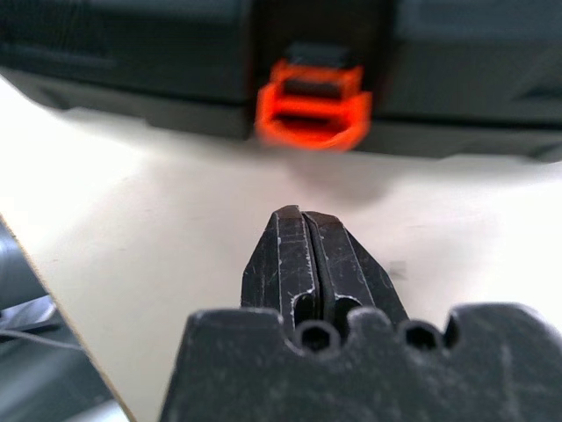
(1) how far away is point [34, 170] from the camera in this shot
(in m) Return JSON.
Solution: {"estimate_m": 0.130}
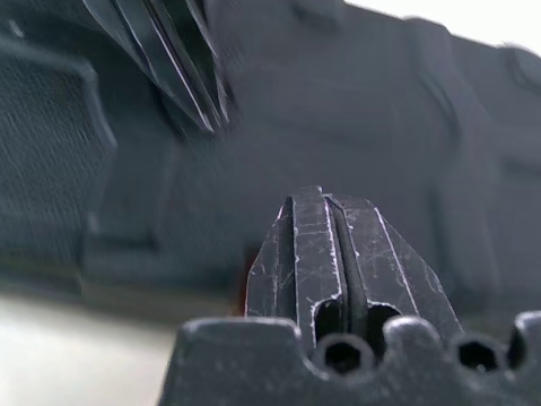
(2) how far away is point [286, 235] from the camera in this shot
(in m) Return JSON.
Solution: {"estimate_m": 0.075}
